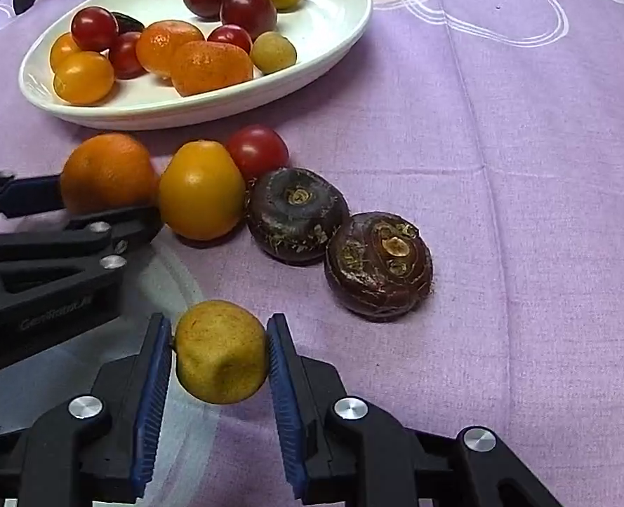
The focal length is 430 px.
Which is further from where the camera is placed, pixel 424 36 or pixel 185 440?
pixel 424 36

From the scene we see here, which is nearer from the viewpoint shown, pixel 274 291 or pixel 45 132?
pixel 274 291

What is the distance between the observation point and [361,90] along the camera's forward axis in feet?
0.798

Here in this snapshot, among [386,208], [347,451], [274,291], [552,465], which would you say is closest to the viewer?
[347,451]

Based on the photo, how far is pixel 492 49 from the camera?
25.7 centimetres

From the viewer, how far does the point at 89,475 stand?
0.060m

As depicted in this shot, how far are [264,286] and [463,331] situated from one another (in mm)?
81

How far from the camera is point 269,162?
0.624 feet

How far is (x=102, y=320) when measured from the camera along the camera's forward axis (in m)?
0.115

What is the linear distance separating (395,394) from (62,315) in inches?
4.39

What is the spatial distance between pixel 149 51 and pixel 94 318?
0.188 metres

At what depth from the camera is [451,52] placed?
0.845 ft

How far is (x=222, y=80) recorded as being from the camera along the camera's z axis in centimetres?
20.2

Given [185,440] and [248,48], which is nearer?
[185,440]

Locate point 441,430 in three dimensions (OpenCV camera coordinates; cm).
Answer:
(4.7, 6.1, 13.7)

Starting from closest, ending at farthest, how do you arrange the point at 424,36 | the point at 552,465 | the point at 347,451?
the point at 347,451
the point at 552,465
the point at 424,36

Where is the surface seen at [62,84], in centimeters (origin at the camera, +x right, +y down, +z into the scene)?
(-14.8, -10.3, 21.5)

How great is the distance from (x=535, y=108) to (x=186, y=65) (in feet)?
0.663

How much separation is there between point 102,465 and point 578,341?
0.548 feet

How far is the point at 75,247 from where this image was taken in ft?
0.397

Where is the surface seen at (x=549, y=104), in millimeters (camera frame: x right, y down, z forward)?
(149, -84, 224)

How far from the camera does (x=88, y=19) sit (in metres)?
0.218

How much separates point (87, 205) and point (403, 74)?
0.650ft
